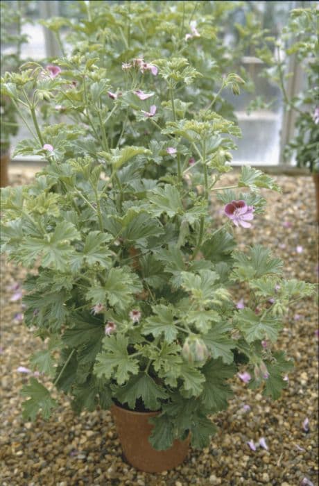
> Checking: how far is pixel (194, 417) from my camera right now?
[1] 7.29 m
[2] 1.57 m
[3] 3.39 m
[2]
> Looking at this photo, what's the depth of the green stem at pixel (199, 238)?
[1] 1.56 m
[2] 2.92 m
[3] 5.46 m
[1]
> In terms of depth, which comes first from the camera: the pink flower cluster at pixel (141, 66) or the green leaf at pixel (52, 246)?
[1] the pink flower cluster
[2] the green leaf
[2]
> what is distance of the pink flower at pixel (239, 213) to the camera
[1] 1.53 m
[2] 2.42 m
[1]
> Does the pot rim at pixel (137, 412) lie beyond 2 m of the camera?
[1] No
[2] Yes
[1]
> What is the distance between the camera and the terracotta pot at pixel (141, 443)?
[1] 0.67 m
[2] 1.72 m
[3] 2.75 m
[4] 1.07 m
[2]
